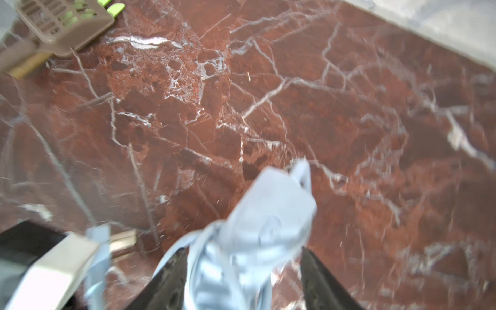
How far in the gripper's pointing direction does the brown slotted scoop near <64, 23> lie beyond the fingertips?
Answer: 22.9cm.
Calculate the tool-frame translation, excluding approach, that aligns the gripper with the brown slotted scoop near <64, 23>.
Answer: Left: 25.0cm and up: 13.5cm.
